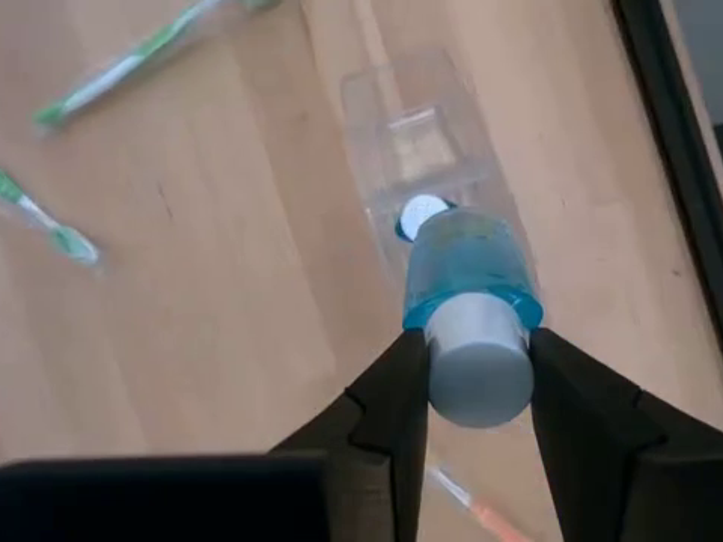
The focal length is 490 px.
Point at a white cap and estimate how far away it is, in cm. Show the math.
Pixel: (479, 383)
Edges: (475, 294), (484, 427)
Span in pixels = sqrt((484 - 475)**2 + (427 - 294)**2) = 133 px
Actual span ~ 2.8 cm
Distance from the camera = focal length * actual span / span in pixels = 490 * 2.8 / 133 = 10.3 cm
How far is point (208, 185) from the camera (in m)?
0.318
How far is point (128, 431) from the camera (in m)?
0.324
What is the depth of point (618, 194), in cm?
31.2
